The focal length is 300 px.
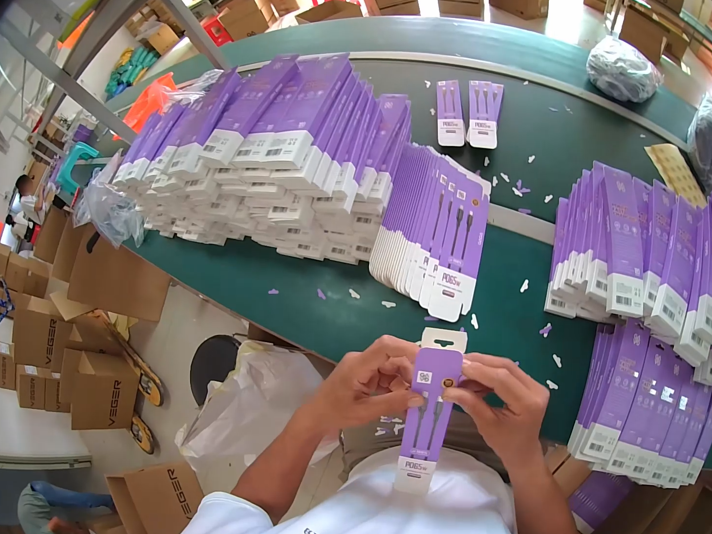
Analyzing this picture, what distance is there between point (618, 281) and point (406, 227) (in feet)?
0.995

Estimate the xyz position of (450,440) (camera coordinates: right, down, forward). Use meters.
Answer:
(0.208, 0.385, 0.562)

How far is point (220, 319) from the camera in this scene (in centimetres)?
148.3

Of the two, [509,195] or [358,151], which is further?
[509,195]

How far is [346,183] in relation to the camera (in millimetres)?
368

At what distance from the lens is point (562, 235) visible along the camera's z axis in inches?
15.21

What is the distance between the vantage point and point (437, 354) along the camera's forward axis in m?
0.292

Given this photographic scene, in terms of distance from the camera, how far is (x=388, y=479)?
348mm

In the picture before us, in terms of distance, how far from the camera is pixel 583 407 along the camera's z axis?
0.303 m

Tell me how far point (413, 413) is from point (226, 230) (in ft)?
1.573

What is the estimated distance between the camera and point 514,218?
44.4 cm

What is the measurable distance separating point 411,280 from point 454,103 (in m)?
0.407

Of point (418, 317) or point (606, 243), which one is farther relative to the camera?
point (418, 317)

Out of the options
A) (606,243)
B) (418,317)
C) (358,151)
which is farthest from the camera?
(418,317)

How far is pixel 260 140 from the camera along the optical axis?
33.1 centimetres

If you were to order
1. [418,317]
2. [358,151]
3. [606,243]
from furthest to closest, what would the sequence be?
[418,317] → [358,151] → [606,243]

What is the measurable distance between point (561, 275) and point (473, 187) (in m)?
0.205

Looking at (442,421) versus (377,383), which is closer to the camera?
(442,421)

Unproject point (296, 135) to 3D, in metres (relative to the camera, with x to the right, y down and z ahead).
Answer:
(-0.068, -0.149, 0.311)

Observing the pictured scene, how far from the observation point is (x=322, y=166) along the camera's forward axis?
33.7 centimetres

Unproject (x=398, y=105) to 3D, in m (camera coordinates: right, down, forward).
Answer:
(0.063, -0.256, 0.420)

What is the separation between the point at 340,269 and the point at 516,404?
338 mm

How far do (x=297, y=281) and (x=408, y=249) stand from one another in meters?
0.210
